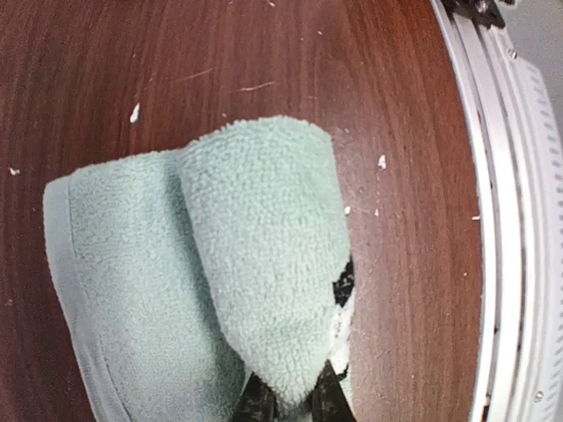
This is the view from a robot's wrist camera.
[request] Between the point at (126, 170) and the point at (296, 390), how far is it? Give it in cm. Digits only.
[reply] 9.7
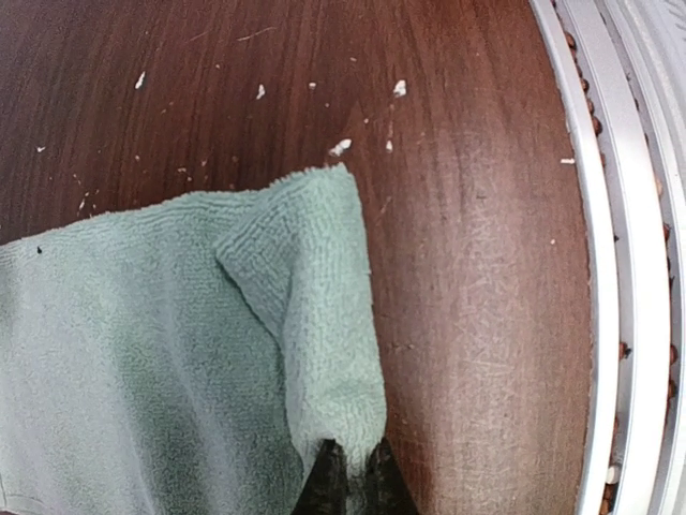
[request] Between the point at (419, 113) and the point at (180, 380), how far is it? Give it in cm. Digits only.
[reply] 12.6
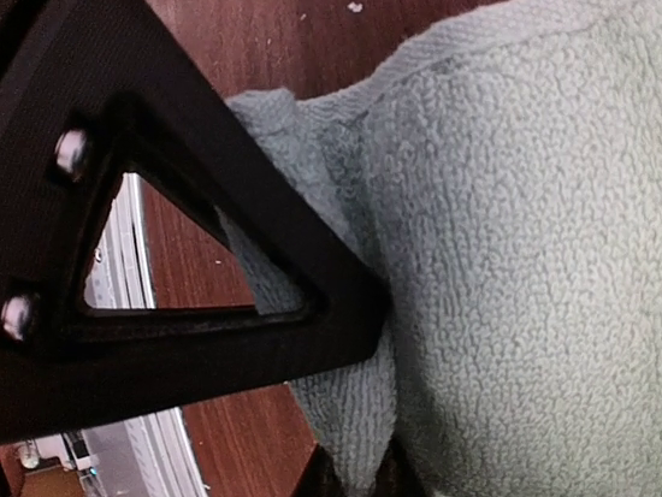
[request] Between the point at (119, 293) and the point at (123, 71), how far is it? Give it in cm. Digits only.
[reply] 22.7
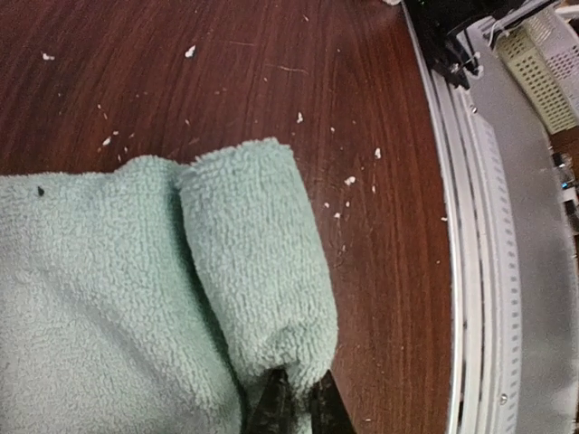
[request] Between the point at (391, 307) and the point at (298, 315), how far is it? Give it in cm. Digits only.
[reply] 8.3
